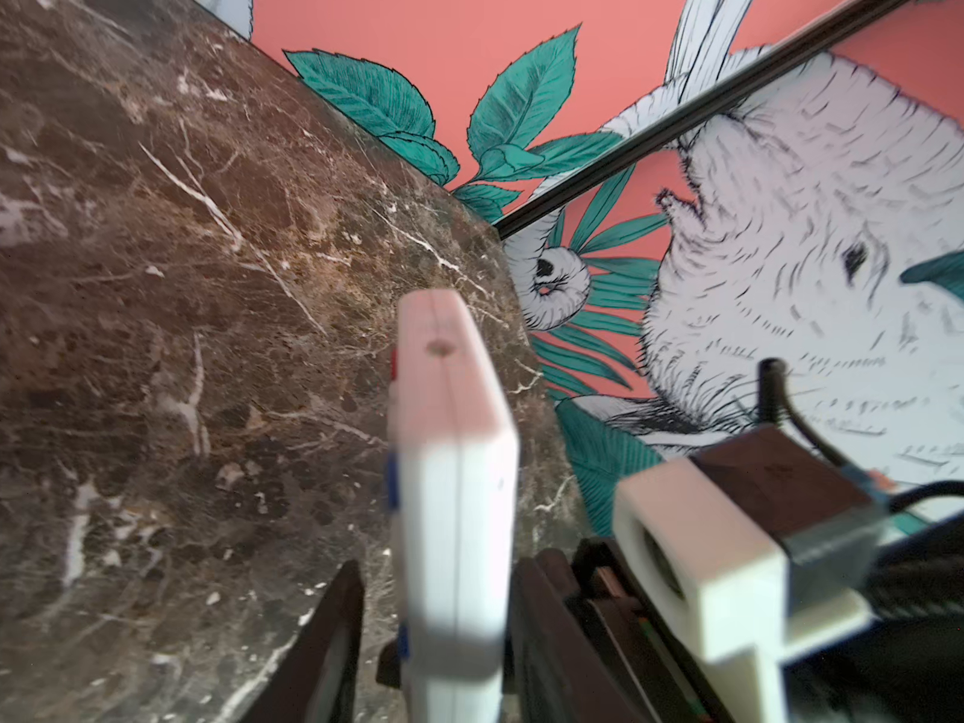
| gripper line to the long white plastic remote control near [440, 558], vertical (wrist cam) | up 2.7 cm |
